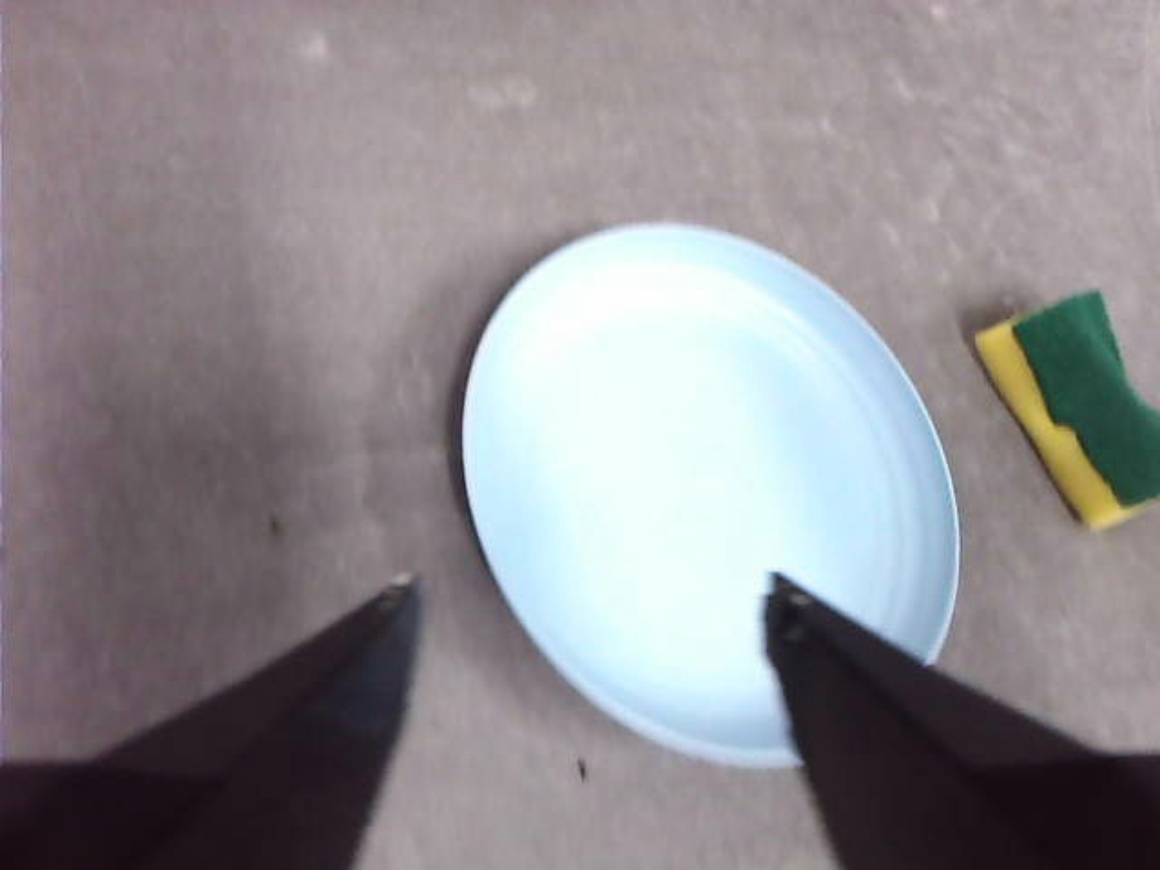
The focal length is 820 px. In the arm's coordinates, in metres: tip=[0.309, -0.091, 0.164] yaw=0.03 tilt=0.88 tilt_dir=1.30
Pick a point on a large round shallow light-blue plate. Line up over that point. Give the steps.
Large round shallow light-blue plate: at (691, 425)
Going straight down, the gripper lands at: (430, 752)
Gap right in the picture ≈ 0.094 m
Gap up in the picture ≈ 0.126 m
Picture right, in the arm's axes = (cos(yaw), sin(yaw)) = (cos(0.03), sin(0.03)) = (1.000, 0.030)
Picture up, in the arm's axes = (-sin(yaw), cos(yaw)) = (-0.030, 1.000)
Move = gap right · picture right + gap up · picture up = 0.094 · (1.000, 0.030) + 0.126 · (-0.030, 1.000) = (0.090, 0.129) m
New position = tip + move = (0.309, -0.091) + (0.090, 0.129) = (0.399, 0.038) m
Length of the move = √(0.090² + 0.129²) = 0.157 m
Lined up before the move (within 0.02 m)? 0.157 ≥ 0.02, so no
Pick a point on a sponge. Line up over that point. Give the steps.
Sponge: at (1053, 363)
Going straight down, the gripper lands at: (430, 752)
Gap right in the picture ≈ 0.275 m
Gap up in the picture ≈ 0.178 m
Picture right, in the arm's axes = (cos(yaw), sin(yaw)) = (cos(0.03), sin(0.03)) = (1.000, 0.030)
Picture up, in the arm's axes = (-sin(yaw), cos(yaw)) = (-0.030, 1.000)
Move = gap right · picture right + gap up · picture up = 0.275 · (1.000, 0.030) + 0.178 · (-0.030, 1.000) = (0.270, 0.186) m
New position = tip + move = (0.309, -0.091) + (0.270, 0.186) = (0.579, 0.095) m
Length of the move = √(0.270² + 0.186²) = 0.328 m
Lined up before the move (within 0.02 m)? 0.328 ≥ 0.02, so no
